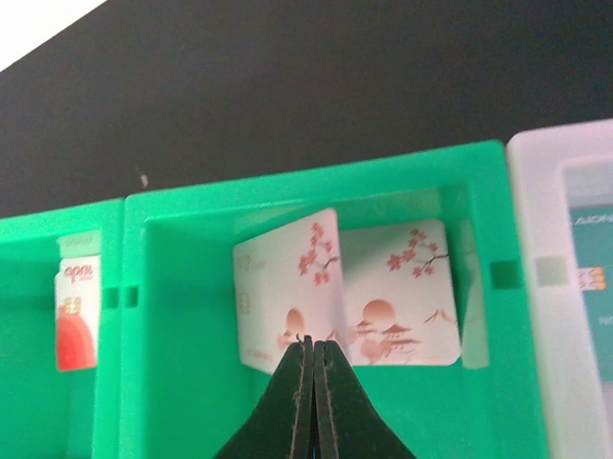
The camera is separated from the point at (242, 337) by 0.162 meters.
Of the point at (421, 196) and the point at (612, 308), the camera is closer to the point at (421, 196).
The distance between the camera and the point at (518, 194) comes out to 0.090 meters.
The distance from the camera to the point at (538, 428) is 0.082 meters.
Seen from the camera, the point at (369, 37) lies at a depth of 0.194 meters.
The photo places the point at (298, 63) at a depth of 0.204 meters.
